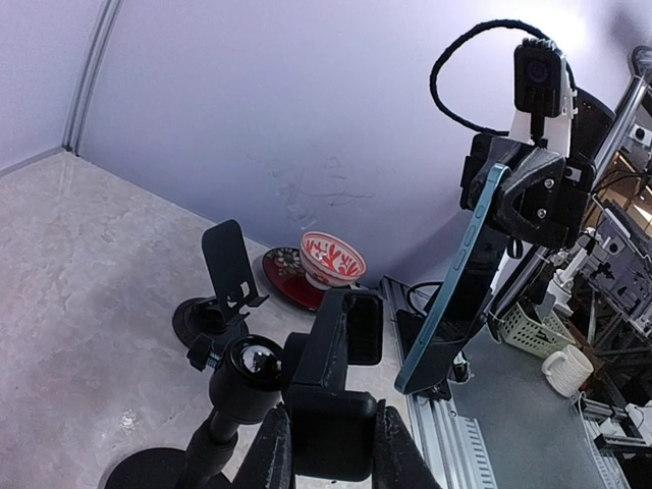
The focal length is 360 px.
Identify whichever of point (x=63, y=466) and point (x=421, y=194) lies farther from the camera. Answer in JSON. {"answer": "point (x=421, y=194)"}
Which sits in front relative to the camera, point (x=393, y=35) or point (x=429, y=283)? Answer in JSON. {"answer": "point (x=393, y=35)"}
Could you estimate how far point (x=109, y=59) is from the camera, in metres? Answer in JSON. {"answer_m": 0.557}
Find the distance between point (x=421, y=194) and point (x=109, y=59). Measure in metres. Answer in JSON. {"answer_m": 0.678}
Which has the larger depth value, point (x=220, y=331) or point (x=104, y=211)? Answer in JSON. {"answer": "point (x=104, y=211)"}
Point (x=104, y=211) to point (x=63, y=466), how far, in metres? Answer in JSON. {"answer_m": 0.395}
